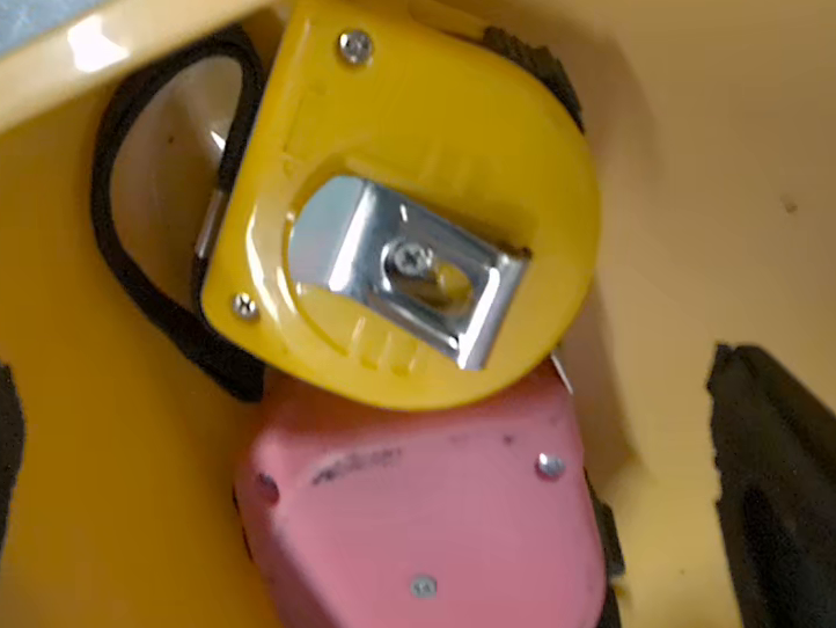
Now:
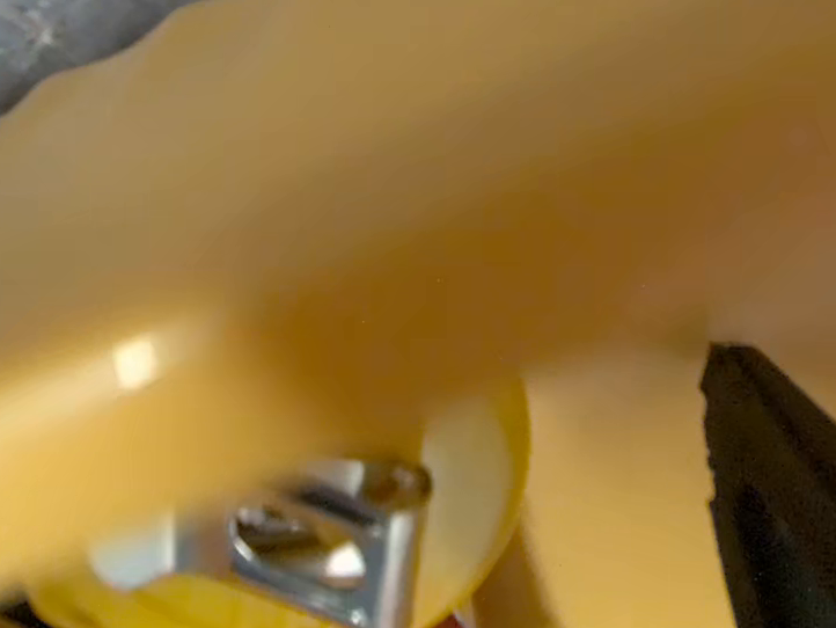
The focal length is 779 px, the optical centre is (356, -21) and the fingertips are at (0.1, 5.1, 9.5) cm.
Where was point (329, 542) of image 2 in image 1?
[446, 292]
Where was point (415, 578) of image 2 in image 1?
[500, 327]
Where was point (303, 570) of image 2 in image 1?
[427, 310]
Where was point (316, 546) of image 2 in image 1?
[436, 293]
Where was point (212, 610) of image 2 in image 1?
[346, 331]
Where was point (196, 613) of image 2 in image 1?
[324, 332]
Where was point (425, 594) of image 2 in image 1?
[508, 343]
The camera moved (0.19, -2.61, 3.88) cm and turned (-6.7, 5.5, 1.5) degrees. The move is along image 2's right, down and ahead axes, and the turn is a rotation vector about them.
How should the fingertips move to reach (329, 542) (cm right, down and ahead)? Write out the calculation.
Match in image 1: (446, 292)
Lens distortion: small
Corrected for the turn = (446, 292) rotated by (6.7, -5.5, -1.5) degrees = (375, 187)
Disparity in y = 187 - 542 = -355 px
Pixels from centre = 187 - (-21) = 208 px
Depth = (focal length × move down - pixels from centre × move ahead) / disparity = (779 × (-2.61) - 208 × 3.88) / (-355) = (-2033.19 - 807.04) / (-355) = -2840.23 / (-355) = 8.0 cm
Right of the camera ≈ -0.3 cm
Down from the camera ≈ 5.4 cm
Offset = (right, down, depth) - fingertips = (-0.3, 5.4, 8.0) - (0.1, 5.1, 9.5) = (-0.4, 0.3, -1.5) cm
Would the fingertips close on that exact spot? yes
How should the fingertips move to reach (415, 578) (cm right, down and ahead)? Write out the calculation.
Match in image 1: (500, 327)
Lens distortion: small
Corrected for the turn = (500, 327) rotated by (6.7, -5.5, -1.5) degrees = (427, 216)
Disparity in y = 216 - 578 = -362 px
Pixels from centre = 216 - (-21) = 237 px
Depth = (focal length × move down - pixels from centre × move ahead) / disparity = (779 × (-2.61) - 237 × 3.88) / (-362) = (-2033.19 - 919.56) / (-362) = -2952.75 / (-362) = 8.2 cm
Right of the camera ≈ 0.6 cm
Down from the camera ≈ 5.9 cm
Offset = (right, down, depth) - fingertips = (0.6, 5.9, 8.2) - (0.1, 5.1, 9.5) = (0.5, 0.8, -1.3) cm
Would the fingertips close on that exact spot? yes
